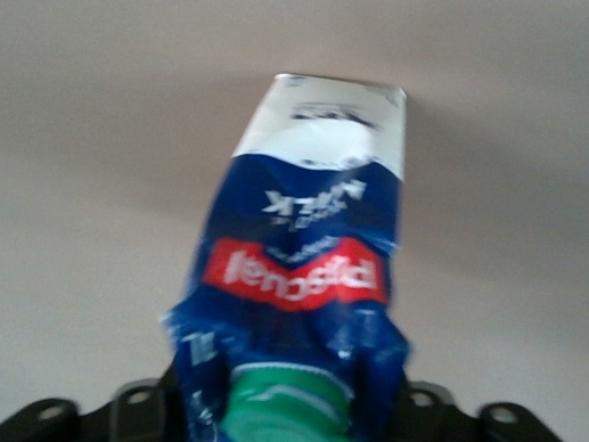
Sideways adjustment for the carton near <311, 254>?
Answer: Right: 7 mm.
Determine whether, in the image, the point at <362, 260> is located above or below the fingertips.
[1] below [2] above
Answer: [2]
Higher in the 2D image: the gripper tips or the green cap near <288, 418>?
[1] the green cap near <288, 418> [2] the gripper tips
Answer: [2]
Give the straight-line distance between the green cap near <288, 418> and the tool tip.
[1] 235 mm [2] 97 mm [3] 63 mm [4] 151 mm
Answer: [3]
